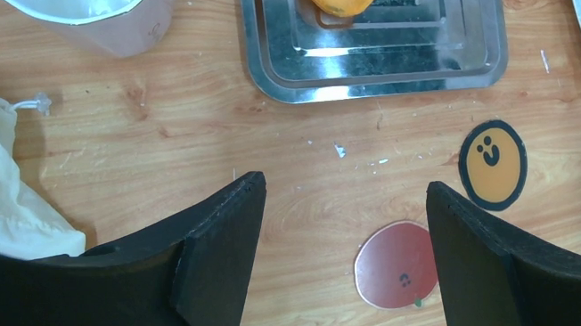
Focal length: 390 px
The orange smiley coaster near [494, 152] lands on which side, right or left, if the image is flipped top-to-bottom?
right
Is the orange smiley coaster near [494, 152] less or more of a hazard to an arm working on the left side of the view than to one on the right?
less
